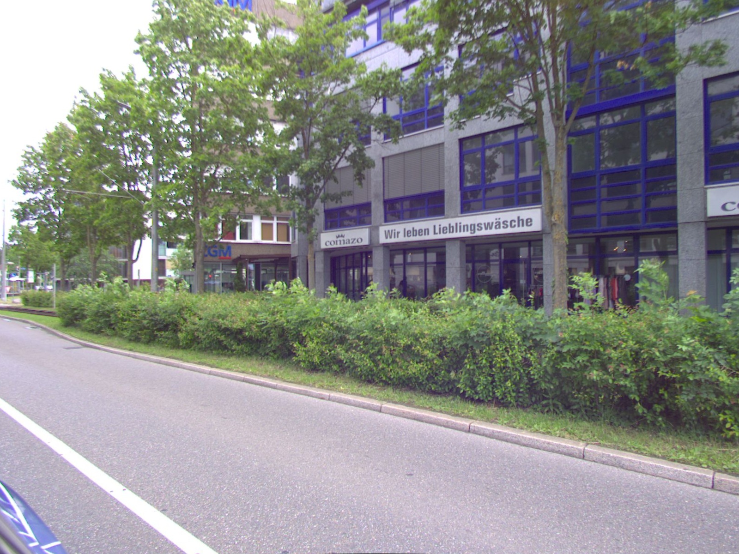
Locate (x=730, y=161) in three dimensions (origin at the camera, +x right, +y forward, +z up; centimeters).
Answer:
(932, 1167, 289)

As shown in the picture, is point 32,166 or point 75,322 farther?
point 32,166

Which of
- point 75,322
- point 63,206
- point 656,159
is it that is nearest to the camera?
point 656,159

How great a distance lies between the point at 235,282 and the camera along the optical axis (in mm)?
26719

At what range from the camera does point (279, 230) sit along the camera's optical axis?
1308 inches

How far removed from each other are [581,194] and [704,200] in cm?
342

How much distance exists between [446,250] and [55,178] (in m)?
28.3

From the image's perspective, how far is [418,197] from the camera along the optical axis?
18.4 meters

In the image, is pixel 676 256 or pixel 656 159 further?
pixel 676 256

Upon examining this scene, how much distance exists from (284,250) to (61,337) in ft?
60.9

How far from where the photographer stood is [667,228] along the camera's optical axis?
14598mm

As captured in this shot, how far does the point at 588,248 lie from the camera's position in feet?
64.4

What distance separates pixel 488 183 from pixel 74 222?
116 ft

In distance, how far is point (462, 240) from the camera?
17244mm

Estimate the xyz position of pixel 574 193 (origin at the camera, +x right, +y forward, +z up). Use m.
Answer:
(6.68, 14.84, 2.64)

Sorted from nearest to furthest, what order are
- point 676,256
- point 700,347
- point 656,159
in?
point 700,347 → point 656,159 → point 676,256

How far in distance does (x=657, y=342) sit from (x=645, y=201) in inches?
435

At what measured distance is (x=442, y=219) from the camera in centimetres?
1743

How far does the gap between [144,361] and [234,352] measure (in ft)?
7.86

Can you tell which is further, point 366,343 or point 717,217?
point 717,217

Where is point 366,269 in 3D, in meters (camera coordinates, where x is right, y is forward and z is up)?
(-0.14, 23.74, 0.38)

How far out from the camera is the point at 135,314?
12123 mm

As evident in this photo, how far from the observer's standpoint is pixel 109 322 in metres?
13.9
